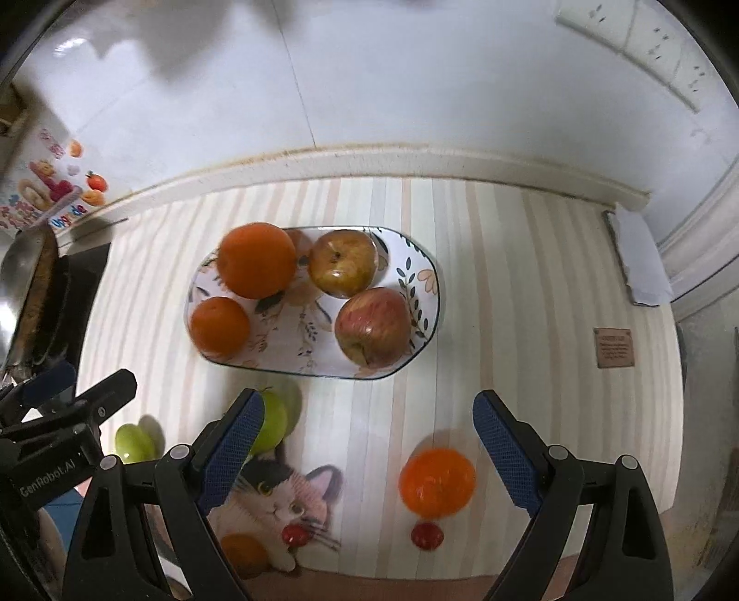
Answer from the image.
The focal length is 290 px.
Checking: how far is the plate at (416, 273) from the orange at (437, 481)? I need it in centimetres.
It comes to 18.9 centimetres.
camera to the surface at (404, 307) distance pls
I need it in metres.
Approximately 0.224 metres.
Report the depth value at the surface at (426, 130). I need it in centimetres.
28.4 centimetres or so.
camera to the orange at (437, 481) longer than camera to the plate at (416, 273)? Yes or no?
No
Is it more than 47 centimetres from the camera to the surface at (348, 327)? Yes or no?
No
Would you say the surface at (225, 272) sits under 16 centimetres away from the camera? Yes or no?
No
